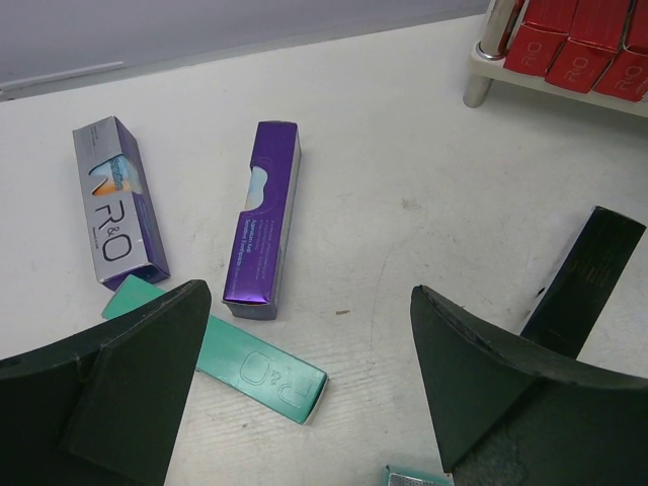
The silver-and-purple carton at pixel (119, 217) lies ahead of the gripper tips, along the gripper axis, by 16.8 cm.
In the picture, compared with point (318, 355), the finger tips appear higher.
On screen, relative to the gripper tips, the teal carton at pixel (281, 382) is lower.
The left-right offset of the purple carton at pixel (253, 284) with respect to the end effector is 5.2 cm to the left.
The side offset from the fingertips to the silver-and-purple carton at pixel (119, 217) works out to 18.4 cm to the left.
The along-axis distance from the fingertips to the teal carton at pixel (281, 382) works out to 2.5 cm.
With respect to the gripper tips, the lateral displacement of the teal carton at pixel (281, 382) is 2.4 cm to the left.
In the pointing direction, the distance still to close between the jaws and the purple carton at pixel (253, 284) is 9.9 cm.
